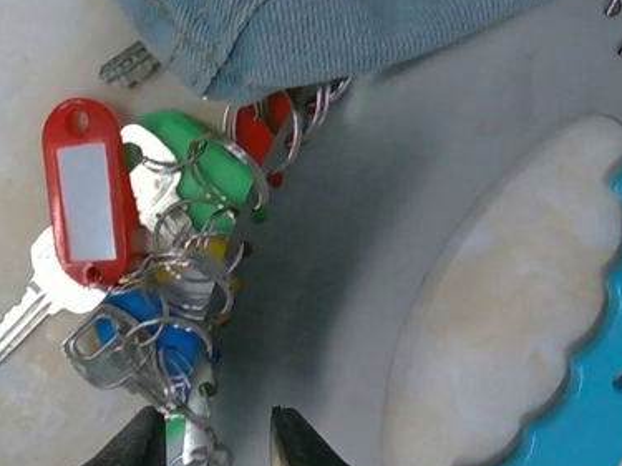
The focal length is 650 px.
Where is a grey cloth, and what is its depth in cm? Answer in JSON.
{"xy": [249, 10], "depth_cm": 13.2}
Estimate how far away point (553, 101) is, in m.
0.160
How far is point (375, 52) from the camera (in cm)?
13.7
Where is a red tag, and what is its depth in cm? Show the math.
Pixel: (88, 179)
Edge pixels: (74, 101), (105, 285)
Apparent size = sqrt((105 - 74)**2 + (285 - 101)**2) = 187 px
Actual size ~ 4.8 cm
Depth = focal length * actual size / apparent size = 650 * 4.8 / 187 = 16.7 cm
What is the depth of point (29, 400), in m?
0.191
